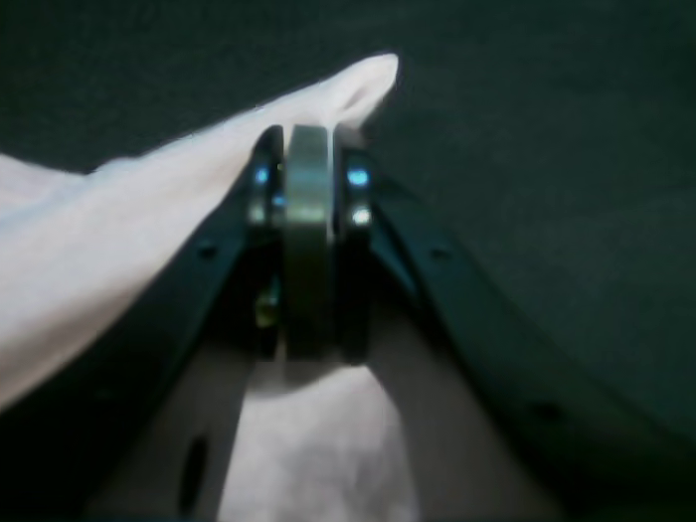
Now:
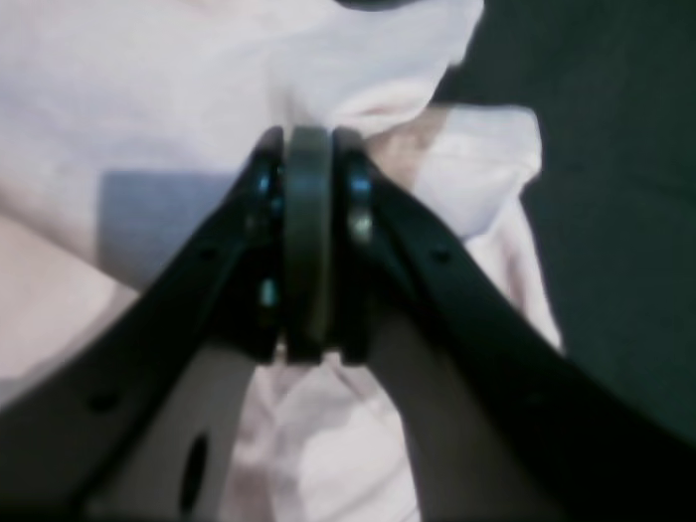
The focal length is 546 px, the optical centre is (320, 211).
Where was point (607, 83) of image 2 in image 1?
[580, 331]
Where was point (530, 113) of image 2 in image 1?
hidden
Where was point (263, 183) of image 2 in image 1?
on the gripper
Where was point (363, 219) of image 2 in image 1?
on the gripper
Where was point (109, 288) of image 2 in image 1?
out of view
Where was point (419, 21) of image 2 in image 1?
hidden
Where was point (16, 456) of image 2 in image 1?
on the gripper
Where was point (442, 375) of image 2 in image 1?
on the gripper
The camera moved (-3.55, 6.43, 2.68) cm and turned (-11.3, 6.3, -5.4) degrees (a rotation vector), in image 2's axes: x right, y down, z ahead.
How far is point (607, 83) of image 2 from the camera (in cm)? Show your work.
Match in image 1: (580, 331)
Lens distortion: small
Corrected for the turn = (580, 331) rotated by (11.3, -6.3, 5.4) degrees = (498, 238)
Parallax in y = 238 - 83 = 155 px
Pixels from centre = 238 - 211 = 27 px
Depth = (focal length * move down - pixels from centre * move ahead) / parallax = (546 * 6.43 - 27 * 2.68) / 155 = (3510.78 - 72.36) / 155 = 3438.42 / 155 = 22.2 cm
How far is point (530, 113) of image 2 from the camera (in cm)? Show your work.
Match in image 1: hidden, so can't triangulate
Depth: about 21.3 cm
